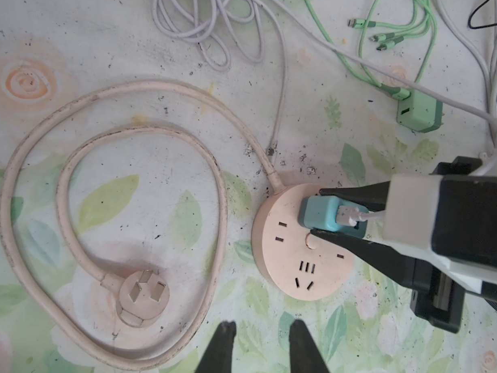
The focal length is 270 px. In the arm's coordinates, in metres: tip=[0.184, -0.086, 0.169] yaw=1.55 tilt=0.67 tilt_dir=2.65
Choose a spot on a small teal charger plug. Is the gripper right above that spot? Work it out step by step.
Small teal charger plug: at (319, 206)
Spot straight below the gripper: (198, 265)
Gap right in the image ~ 0.086 m
Gap up in the image ~ 0.048 m
Image right, in the arm's axes = (cos(yaw), sin(yaw)) = (cos(1.55), sin(1.55)) = (0.021, 1.000)
Image up, in the arm's axes = (-sin(yaw), cos(yaw)) = (-1.000, 0.021)
Move = gap right * image right + gap up * image up = 0.086 * (0.021, 1.000) + 0.048 * (-1.000, 0.021) = (-0.046, 0.087) m
New position = tip + move = (0.184, -0.086) + (-0.046, 0.087) = (0.138, 0.001) m
Distance to move = sqrt((-0.046)**2 + 0.087**2) = 0.098 m
Lined up (within 0.02 m)? 0.098 >= 0.02, so no
